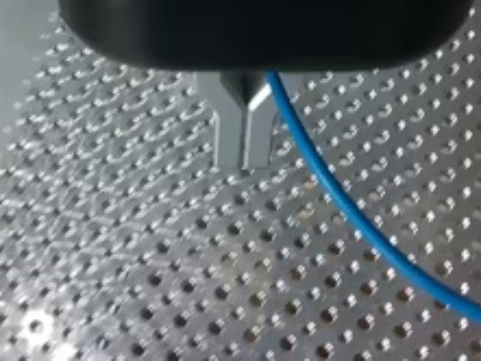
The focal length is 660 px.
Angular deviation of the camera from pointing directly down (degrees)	26
